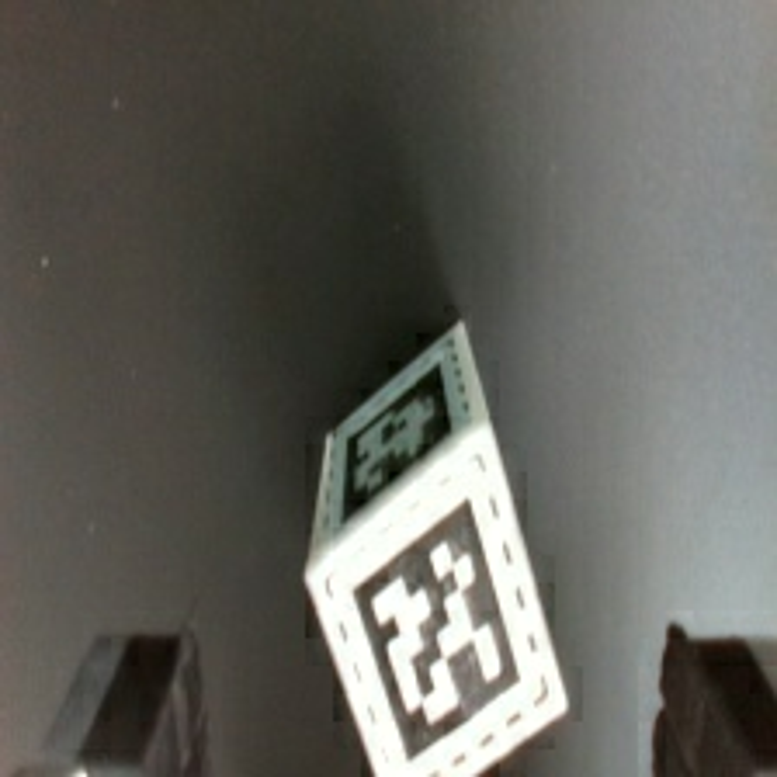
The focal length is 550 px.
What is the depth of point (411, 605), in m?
0.084
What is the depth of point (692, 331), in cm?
10.7
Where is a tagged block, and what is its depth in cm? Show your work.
Position in the image: (417, 577)
Edge pixels: (310, 592), (517, 535)
Apparent size = √((517 - 310)² + (592 - 535)²) = 215 px
Real size ≈ 3.1 cm
Distance from the camera = focal length × real size / apparent size = 550 × 3.1 / 215 = 7.9 cm
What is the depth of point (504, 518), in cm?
8.1
